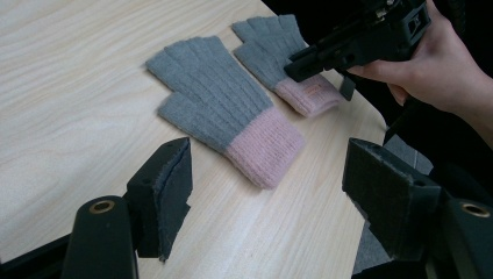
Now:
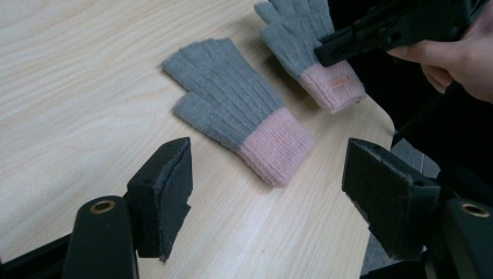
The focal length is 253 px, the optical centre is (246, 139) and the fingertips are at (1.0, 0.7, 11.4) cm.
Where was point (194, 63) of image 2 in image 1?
[180, 62]
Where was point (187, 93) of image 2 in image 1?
[172, 93]
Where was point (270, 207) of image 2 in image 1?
[258, 210]
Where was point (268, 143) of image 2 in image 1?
[256, 144]
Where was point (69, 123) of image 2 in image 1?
[45, 126]
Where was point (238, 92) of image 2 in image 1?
[226, 91]
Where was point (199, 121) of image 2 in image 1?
[184, 122]
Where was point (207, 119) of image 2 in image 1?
[193, 119]
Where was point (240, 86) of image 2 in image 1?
[227, 85]
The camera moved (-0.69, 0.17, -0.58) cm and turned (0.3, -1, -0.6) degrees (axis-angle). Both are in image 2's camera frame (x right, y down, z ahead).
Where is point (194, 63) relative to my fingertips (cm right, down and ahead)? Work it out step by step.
Match in image 1: (180, 62)
Lens distortion: small
With the camera's turn undone = (180, 62) rotated by (-0.3, 1, 0.6) degrees = (186, 63)
Shift in x = 186 − 194 = -8 px, too small to triangulate
Depth ≈ 24.1 cm
Right of the camera = (x − centre x) × depth ÷ focal length = (194 − 246) × 24.1 ÷ 253 = -5.0 cm
Down from the camera = (y − centre y) × depth ÷ focal length = (63 − 139) × 24.1 ÷ 253 = -7.2 cm
From the fingertips = (right, down, depth) − fingertips = (-5.0, -7.2, 24.1) − (1.0, 0.7, 11.4) = (-6.0, -7.9, 12.7) cm
Would the fingertips close on that exact spot? no
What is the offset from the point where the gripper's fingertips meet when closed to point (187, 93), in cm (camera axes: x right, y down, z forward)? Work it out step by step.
Match in image 1: (172, 93)
Lens distortion: small
With the camera's turn undone = (172, 93) rotated by (-0.3, 1, 0.6) degrees = (177, 94)
Shift in x = 177 − 187 = -10 px
Pixels from centre = 177 − 246 = -69 px
Depth = (focal length × move right − pixels from centre × move ahead) ÷ shift = (253 × (-0.69) − (-69) × (-0.58)) ÷ (-10) = (-174.57 − 40.02) ÷ (-10) = -214.59 ÷ (-10) = 21.5 cm
Right of the camera = (x − centre x) × depth ÷ focal length = (187 − 246) × 21.5 ÷ 253 = -5.0 cm
Down from the camera = (y − centre y) × depth ÷ focal length = (93 − 139) × 21.5 ÷ 253 = -3.9 cm
From the fingertips = (right, down, depth) − fingertips = (-5.0, -3.9, 21.5) − (1.0, 0.7, 11.4) = (-6.0, -4.6, 10.1) cm
Would the fingertips close on that exact spot? no
